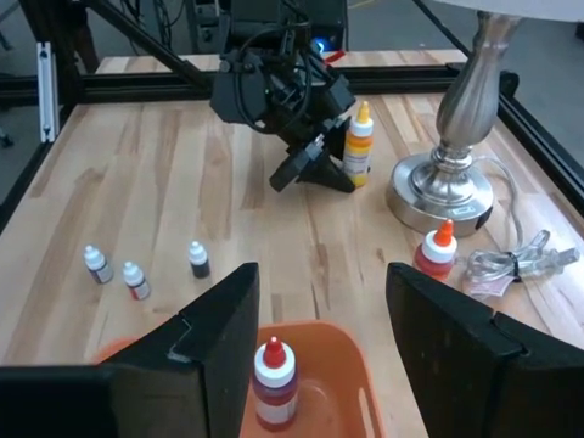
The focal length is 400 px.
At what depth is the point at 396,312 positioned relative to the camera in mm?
108

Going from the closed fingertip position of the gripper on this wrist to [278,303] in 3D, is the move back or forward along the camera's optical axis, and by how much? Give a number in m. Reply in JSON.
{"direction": "forward", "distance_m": 0.301}

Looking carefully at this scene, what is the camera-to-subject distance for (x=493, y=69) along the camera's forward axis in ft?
1.224

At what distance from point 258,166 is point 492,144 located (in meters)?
0.366

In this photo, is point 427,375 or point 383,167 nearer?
point 427,375

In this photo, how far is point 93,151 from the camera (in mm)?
587

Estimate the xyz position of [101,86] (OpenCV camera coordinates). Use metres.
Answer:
(-0.331, -0.229, 0.685)

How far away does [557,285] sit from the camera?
42.9 cm

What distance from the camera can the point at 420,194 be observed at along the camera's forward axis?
1.576ft

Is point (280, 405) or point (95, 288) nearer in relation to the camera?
point (280, 405)

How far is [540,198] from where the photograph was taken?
52.5 centimetres

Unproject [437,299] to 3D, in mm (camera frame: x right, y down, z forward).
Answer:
(31, 17, 84)

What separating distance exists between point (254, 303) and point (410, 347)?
0.039 metres

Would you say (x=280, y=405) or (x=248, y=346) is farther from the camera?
(x=280, y=405)

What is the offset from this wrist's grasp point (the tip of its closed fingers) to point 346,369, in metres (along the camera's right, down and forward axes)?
(0.031, 0.099, 0.200)

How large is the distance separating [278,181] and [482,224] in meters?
0.252

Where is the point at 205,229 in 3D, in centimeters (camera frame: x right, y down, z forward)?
(-10.5, 1.2, 48.2)

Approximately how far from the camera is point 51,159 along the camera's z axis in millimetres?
571

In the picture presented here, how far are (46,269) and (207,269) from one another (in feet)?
0.591

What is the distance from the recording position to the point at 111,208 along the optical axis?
0.505 meters

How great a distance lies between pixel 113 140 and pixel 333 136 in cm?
33.8

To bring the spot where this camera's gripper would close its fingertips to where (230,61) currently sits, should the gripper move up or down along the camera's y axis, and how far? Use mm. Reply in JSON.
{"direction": "up", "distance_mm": 184}

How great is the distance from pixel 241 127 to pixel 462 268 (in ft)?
1.285

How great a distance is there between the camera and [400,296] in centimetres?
10.2

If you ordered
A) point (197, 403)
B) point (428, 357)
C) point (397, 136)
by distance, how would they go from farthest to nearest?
point (397, 136) → point (428, 357) → point (197, 403)

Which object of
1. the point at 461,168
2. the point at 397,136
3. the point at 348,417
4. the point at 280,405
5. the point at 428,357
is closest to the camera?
the point at 428,357

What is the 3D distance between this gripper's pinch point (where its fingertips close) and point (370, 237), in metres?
0.376
